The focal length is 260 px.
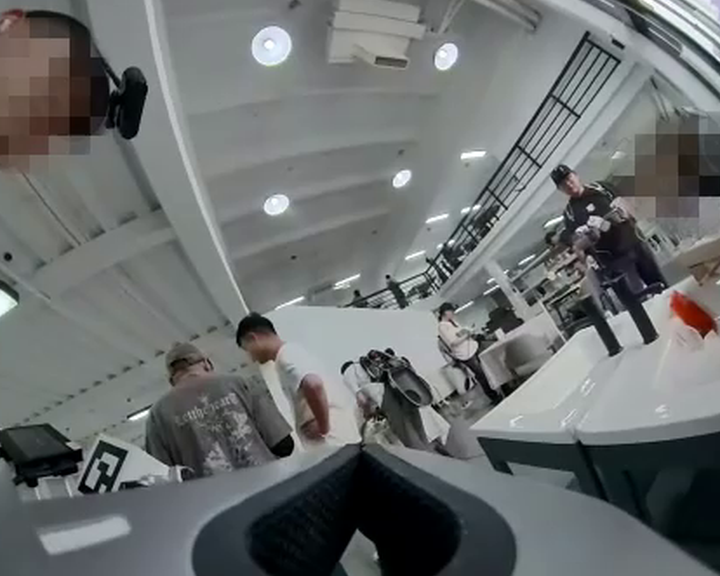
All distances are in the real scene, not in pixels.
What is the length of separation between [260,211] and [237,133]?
6.153ft

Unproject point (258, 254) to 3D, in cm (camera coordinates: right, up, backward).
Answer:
(-260.7, 87.4, -654.4)

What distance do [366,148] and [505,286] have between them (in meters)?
4.491

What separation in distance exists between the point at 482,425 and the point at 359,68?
17.847 ft

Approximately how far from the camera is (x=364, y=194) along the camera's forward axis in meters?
6.712

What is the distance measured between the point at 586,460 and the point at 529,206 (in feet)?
18.839

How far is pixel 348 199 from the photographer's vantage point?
663.3 cm

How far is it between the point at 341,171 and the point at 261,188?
1.851 m

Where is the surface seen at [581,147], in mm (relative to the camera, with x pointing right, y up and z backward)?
(3764, 2512, -3478)

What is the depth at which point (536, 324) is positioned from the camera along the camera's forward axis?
2395mm

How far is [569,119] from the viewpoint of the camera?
11.605 feet

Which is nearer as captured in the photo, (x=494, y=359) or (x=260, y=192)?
(x=494, y=359)

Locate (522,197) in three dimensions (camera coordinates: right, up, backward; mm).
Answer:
(3289, 1898, -4785)

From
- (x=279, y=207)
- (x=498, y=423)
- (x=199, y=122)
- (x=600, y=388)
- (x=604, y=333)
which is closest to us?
(x=600, y=388)

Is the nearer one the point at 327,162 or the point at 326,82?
the point at 326,82

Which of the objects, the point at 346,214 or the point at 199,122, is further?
the point at 346,214

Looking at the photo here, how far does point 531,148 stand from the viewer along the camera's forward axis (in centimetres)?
448.7

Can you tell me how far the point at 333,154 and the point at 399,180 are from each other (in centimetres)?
173.7

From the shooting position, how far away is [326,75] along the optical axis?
3929 mm

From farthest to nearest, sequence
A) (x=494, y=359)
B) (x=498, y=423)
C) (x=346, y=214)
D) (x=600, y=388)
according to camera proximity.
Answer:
(x=346, y=214) > (x=494, y=359) > (x=498, y=423) > (x=600, y=388)

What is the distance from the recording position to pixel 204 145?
397.2cm

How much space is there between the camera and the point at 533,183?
4.506 meters

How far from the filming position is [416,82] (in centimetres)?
448.0
